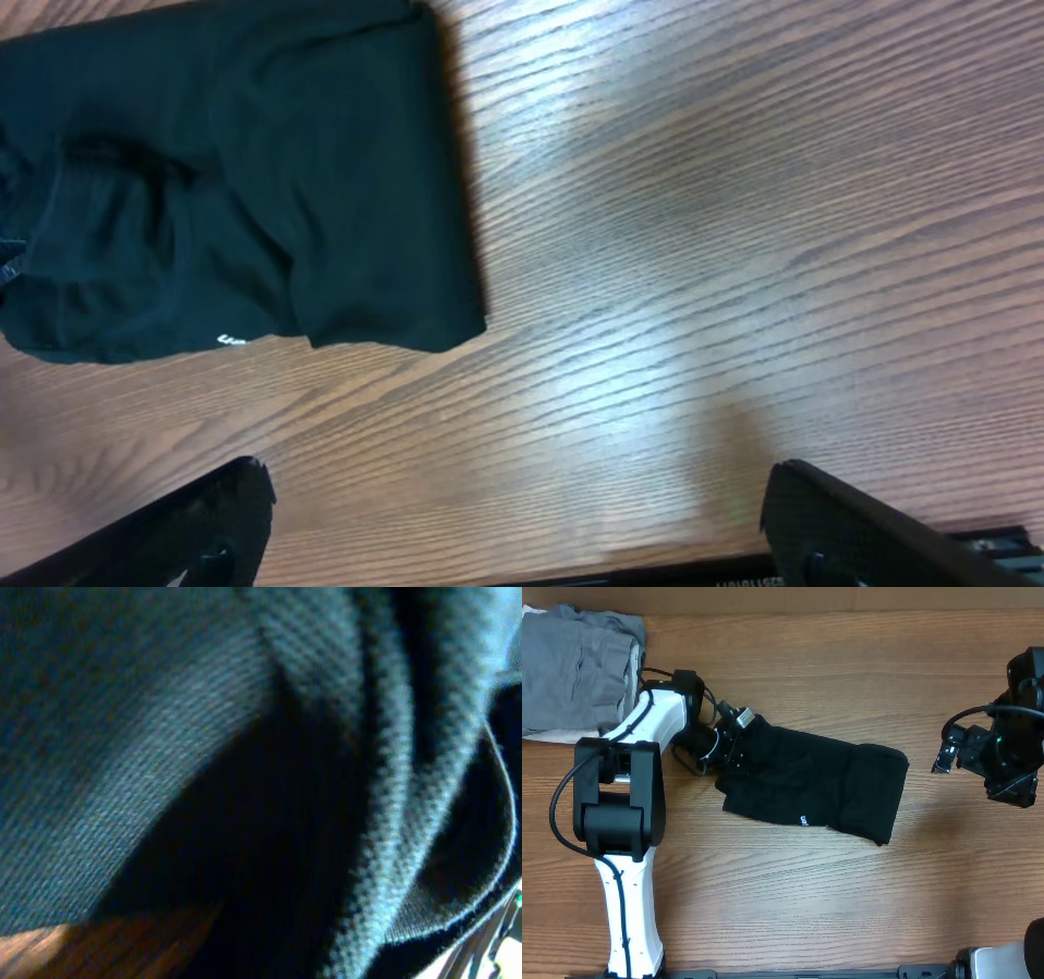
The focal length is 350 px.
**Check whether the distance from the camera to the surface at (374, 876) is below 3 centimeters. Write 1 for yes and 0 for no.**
0

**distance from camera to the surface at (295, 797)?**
7.0 centimeters

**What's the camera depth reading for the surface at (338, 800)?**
6.7 centimeters

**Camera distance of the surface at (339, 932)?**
6.5 centimeters

